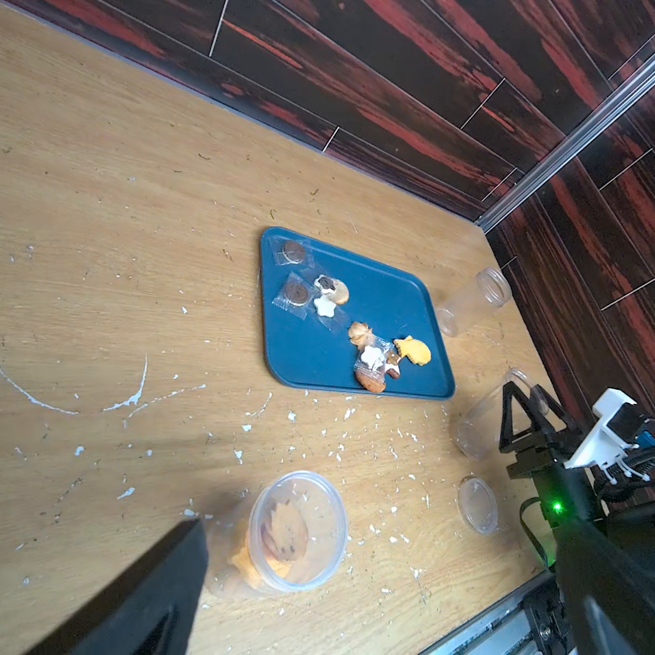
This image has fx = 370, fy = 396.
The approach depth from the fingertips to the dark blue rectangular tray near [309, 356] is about 12.7 inches.
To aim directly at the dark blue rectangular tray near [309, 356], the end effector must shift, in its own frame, down.
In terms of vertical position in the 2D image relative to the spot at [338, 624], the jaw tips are further up.
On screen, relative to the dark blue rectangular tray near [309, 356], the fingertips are lower.
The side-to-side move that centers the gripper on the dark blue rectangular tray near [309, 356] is 3.1 inches to the left.
